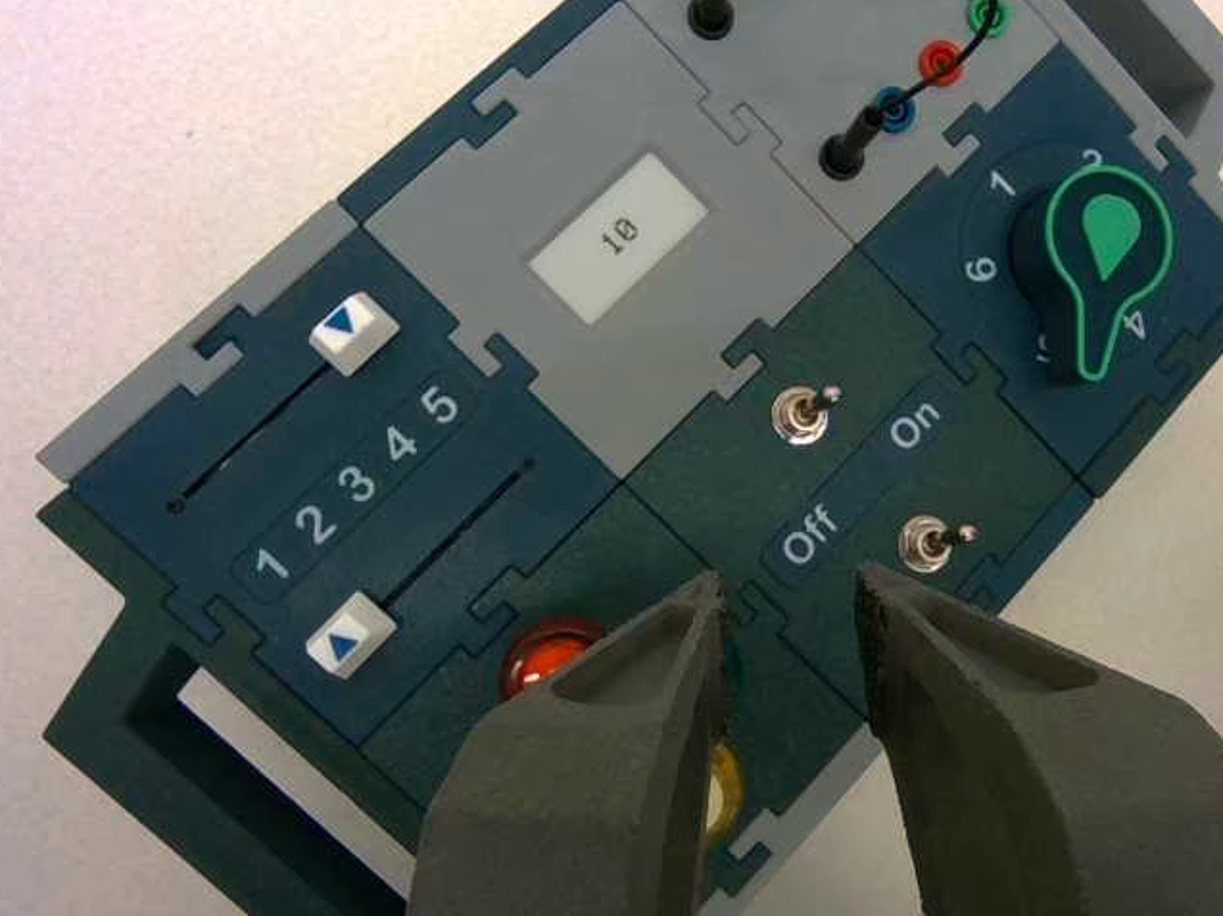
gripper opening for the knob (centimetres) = 5
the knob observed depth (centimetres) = 24
